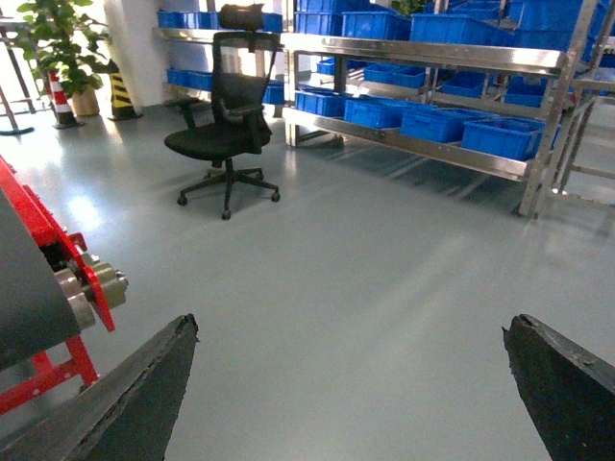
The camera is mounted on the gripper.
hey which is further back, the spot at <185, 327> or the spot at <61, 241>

The spot at <61, 241>

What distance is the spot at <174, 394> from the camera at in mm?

Around 89 mm

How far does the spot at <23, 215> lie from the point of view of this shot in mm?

Around 618 mm

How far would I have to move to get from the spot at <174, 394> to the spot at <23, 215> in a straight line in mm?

Around 688 mm

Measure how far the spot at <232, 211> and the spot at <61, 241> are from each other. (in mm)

Around 1768 mm

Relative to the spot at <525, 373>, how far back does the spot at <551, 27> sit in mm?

Around 2070 mm

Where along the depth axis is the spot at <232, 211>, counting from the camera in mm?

Around 2323 mm

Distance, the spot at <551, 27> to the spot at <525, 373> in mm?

Around 2729 mm

